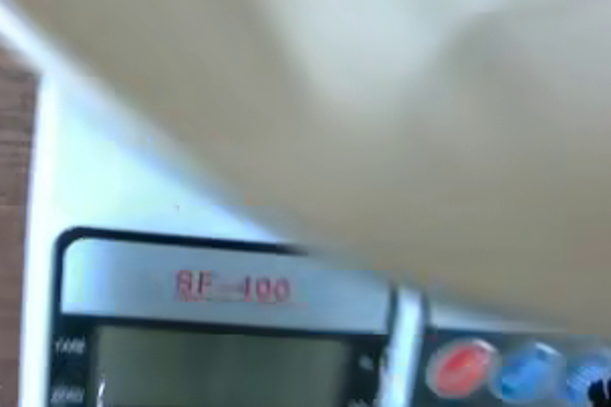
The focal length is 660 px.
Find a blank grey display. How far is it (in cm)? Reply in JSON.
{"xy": [162, 369], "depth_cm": 13.0}
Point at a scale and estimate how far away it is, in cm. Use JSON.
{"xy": [261, 385], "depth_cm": 13.3}
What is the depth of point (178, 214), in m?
0.124
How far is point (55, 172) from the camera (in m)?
0.121
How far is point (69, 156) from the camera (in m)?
0.121
